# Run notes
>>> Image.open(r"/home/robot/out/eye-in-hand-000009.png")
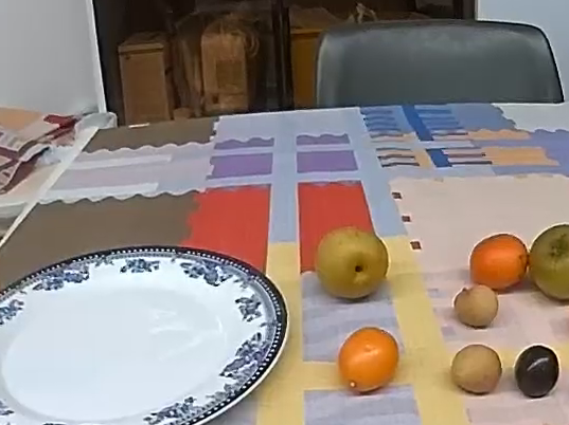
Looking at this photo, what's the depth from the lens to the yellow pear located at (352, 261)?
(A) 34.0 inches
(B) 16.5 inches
B

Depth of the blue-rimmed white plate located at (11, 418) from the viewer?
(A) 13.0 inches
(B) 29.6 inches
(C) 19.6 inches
A

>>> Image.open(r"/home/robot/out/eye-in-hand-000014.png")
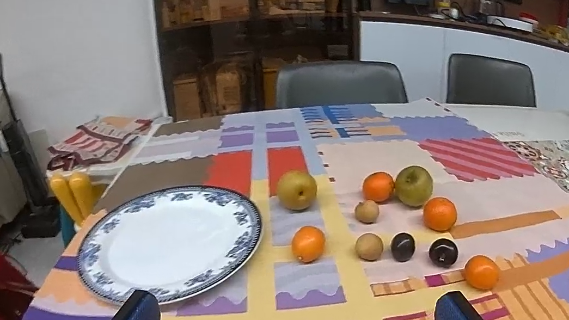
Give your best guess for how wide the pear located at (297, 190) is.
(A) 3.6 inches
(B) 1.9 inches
B

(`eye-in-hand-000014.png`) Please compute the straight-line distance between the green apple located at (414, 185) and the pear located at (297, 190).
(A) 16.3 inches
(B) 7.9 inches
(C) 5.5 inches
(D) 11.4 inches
C

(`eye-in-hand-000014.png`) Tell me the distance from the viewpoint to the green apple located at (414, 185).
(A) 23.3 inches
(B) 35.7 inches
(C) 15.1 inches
C

